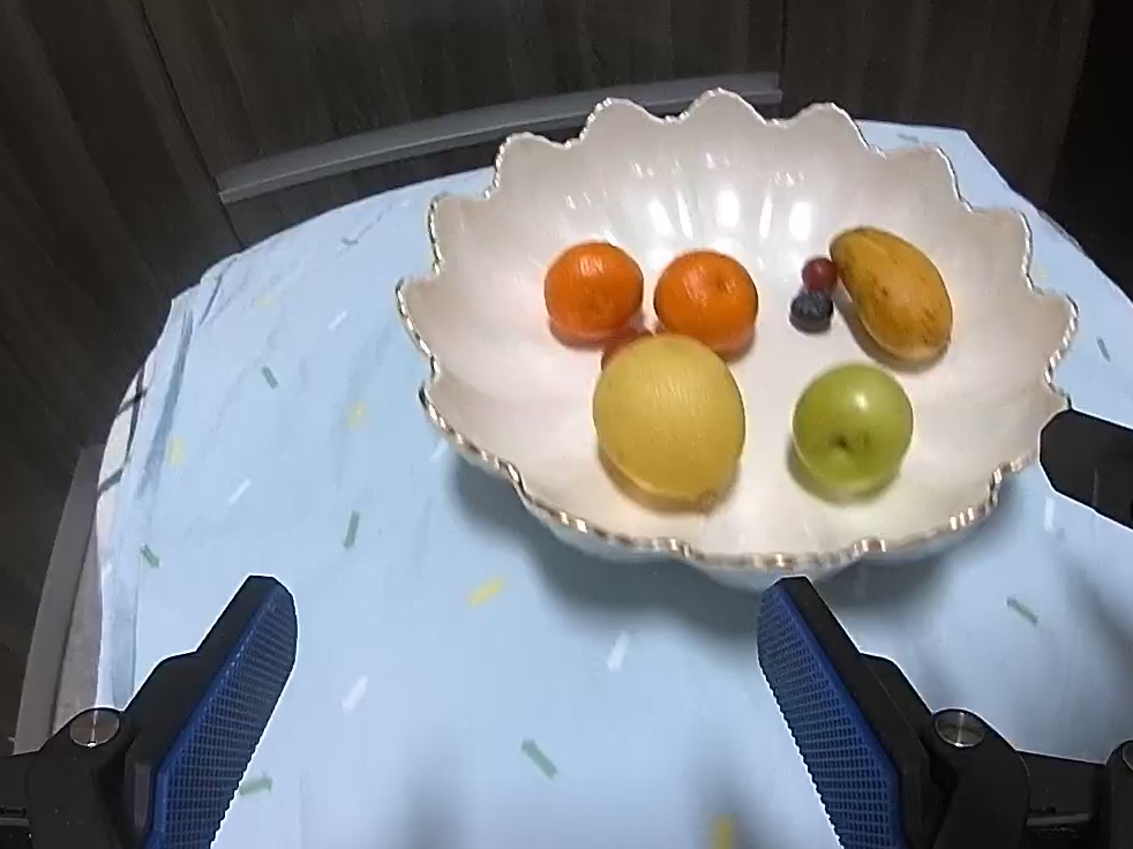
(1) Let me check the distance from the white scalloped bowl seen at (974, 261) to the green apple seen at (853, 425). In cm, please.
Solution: 13.0 cm.
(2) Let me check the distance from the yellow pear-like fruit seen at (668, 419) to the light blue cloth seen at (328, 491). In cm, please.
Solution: 14.7 cm.
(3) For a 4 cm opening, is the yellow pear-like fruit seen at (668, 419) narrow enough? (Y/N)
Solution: N.
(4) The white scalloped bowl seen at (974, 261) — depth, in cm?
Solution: 28.3 cm.
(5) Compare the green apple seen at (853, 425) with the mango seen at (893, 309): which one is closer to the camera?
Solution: The green apple.
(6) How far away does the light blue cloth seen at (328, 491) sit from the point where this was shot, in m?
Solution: 0.293 m.
